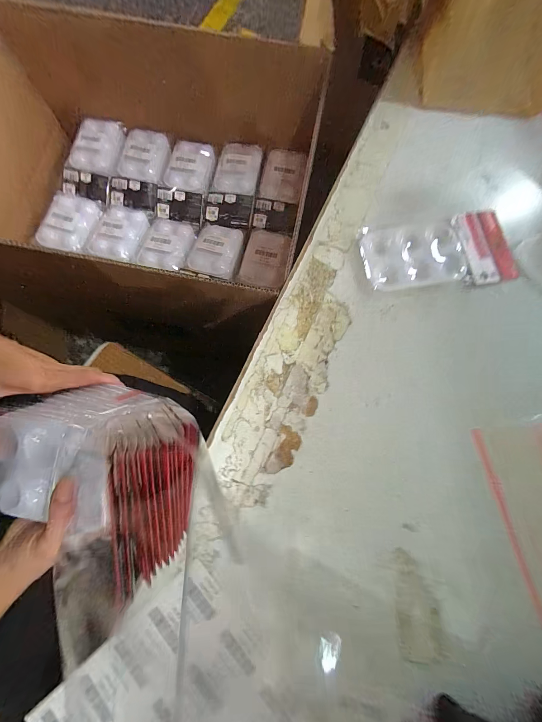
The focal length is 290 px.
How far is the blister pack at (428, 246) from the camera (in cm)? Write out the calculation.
Edge pixels: (361, 264), (508, 243)
True size ≈ 19.0 cm
Size in the image = √((508 − 361)² + (264 − 243)²) = 148 px
Depth = focal length × true size ÷ size in the image = 290 × 19.0 ÷ 148 = 37.2 cm
